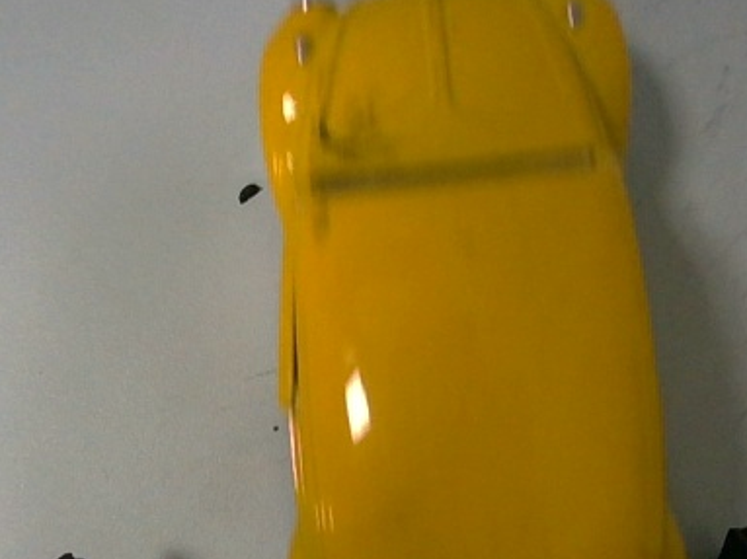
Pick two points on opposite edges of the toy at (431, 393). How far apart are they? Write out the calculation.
Actual span ≈ 3.9 cm
Edges: (289, 411), (655, 367)
Span in the image = sqrt((655 - 289)^2 + (411 - 367)^2) = 369 px
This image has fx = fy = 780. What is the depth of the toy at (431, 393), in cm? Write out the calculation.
Depth = focal length * actual span / span in the image = 780 * 3.9 / 369 = 8.2 cm
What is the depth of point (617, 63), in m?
0.091
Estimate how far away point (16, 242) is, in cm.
11.7
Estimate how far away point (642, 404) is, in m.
0.080
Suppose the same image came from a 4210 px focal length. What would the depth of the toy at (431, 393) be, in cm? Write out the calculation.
Depth = focal length * actual span / span in the image = 4210 * 3.9 / 369 = 44.5 cm
